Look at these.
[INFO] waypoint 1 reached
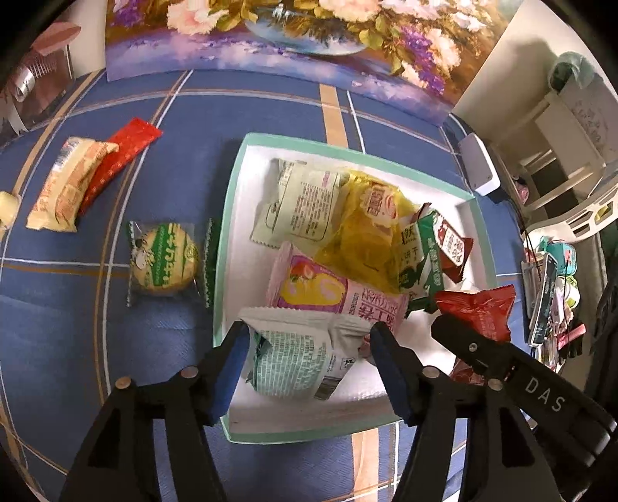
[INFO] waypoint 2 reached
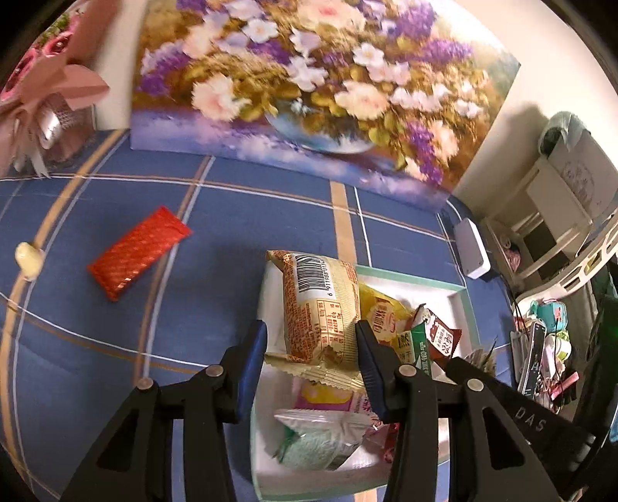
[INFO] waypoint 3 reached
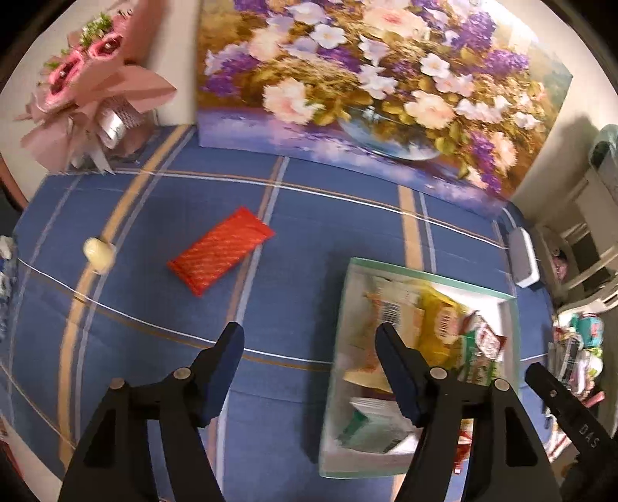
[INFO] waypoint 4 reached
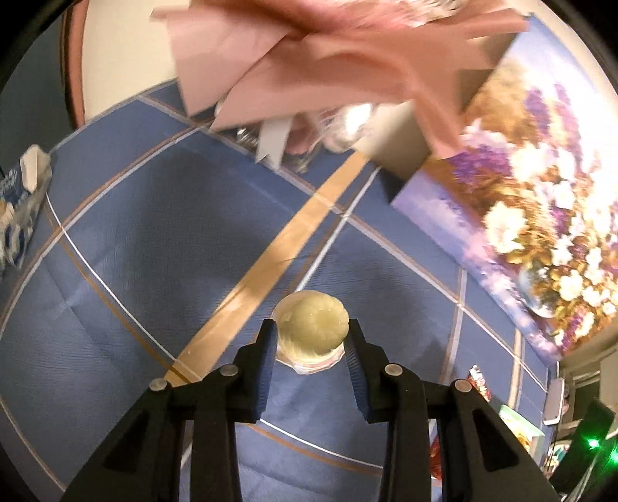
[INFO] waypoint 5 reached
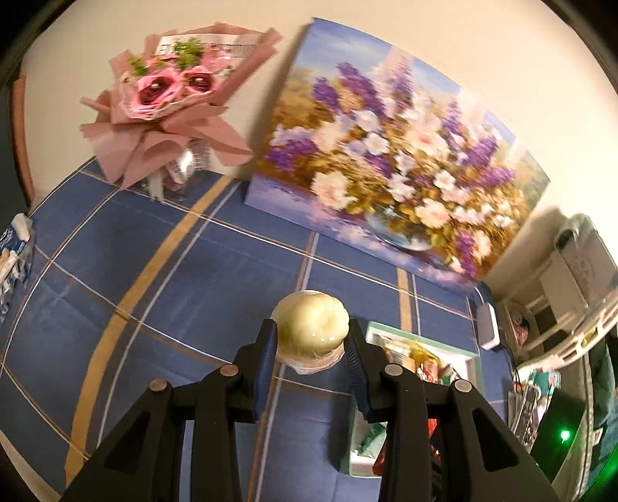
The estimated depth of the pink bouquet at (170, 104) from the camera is 20 cm.
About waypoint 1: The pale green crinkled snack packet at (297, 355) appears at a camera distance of 12 cm.
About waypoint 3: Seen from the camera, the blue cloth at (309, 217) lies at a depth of 31 cm.
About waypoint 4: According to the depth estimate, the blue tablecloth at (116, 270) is 16 cm from the camera.
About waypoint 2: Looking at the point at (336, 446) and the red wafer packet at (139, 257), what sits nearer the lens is the point at (336, 446).
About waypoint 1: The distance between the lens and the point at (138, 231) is 14 cm.
